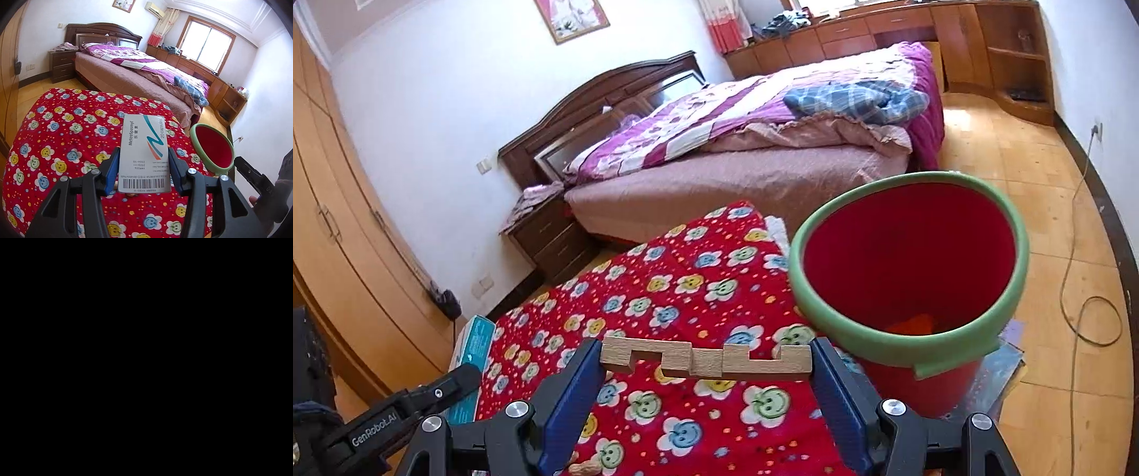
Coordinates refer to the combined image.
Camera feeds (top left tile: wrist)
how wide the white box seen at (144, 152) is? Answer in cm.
4.8 cm
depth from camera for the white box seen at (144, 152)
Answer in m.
0.107 m
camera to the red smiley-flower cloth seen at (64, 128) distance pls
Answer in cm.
24.8 cm
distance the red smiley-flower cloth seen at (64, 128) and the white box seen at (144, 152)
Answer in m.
0.261 m
